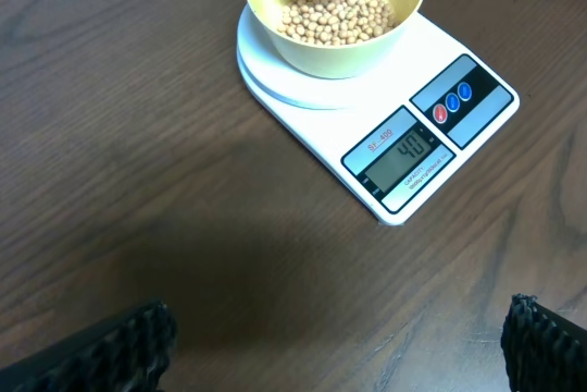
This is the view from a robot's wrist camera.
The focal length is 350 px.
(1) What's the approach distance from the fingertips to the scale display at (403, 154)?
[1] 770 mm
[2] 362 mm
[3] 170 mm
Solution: 3
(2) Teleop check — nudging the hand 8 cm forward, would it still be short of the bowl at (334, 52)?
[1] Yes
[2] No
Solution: 1
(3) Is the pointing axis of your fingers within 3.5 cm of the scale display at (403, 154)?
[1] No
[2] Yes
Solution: 1
